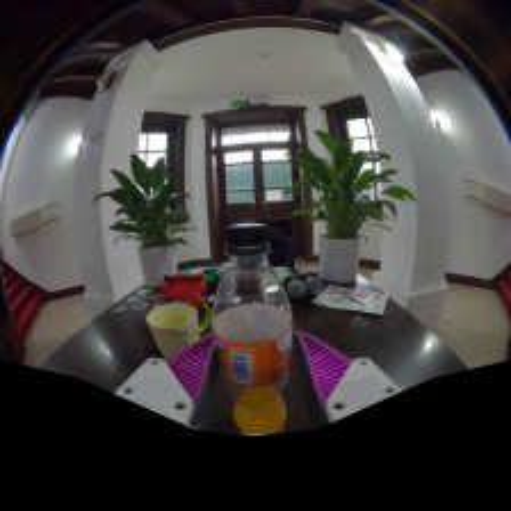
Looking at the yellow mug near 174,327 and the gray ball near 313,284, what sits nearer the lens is the yellow mug.
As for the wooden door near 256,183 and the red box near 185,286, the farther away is the wooden door.
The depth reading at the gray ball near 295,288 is 21.5 inches.
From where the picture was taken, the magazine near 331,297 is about 21.8 inches away.
